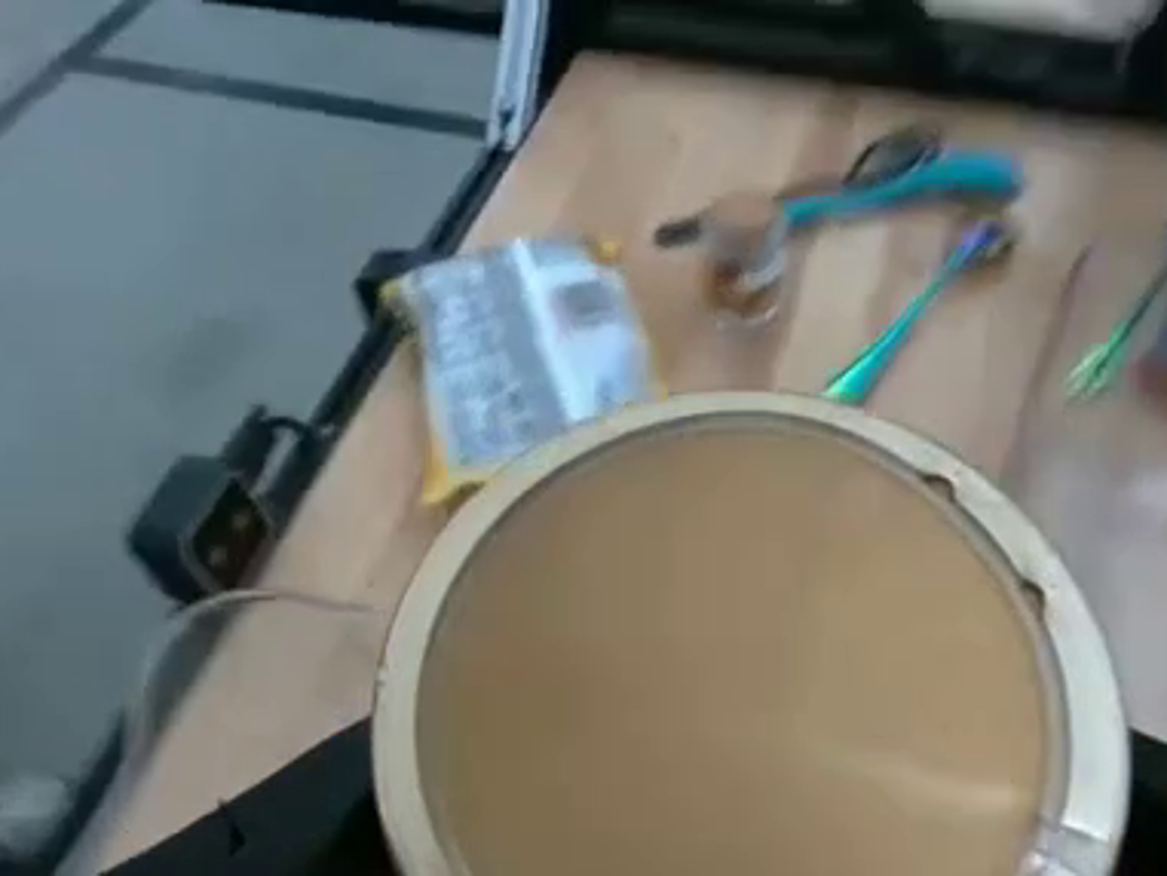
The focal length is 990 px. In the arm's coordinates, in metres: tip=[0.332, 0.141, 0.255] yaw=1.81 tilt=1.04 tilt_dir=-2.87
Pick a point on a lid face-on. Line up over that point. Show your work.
Lid face-on: pixel (736, 693)
Going straight down, the gripper lands at: (719, 724)
Error right in the picture: about 0.000 m
Error up in the picture: about -0.011 m (as if seen from straight overhead; perspective puts the point's pixel above the landing spot)
Picture right, in the arm's axes = (cos(yaw), sin(yaw)) = (cos(1.81), sin(1.81)) = (-0.237, 0.972)
Picture up, in the arm's axes = (-sin(yaw), cos(yaw)) = (-0.972, -0.237)
Move = error right * picture right + error up * picture up = 0.000 * (-0.237, 0.972) + (-0.011) * (-0.972, -0.237) = (0.011, 0.003) m
Goal = tip + move = (0.332, 0.141) + (0.011, 0.003) = (0.343, 0.144) m
Length of the move = sqrt(0.011^2 + 0.003^2) = 0.011 m
Lined up to begin with (within 0.02 m)? 0.011 < 0.02, so yes
